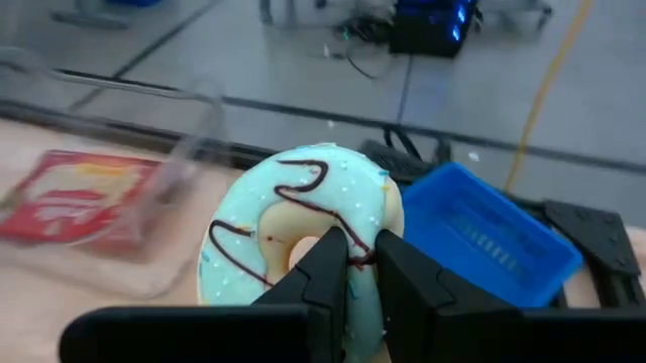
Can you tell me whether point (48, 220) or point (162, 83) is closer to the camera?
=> Point (48, 220).
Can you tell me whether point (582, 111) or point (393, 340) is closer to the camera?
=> Point (393, 340).
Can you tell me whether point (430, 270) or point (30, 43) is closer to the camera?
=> Point (430, 270).
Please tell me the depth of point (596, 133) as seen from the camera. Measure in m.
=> Roughly 1.60 m.
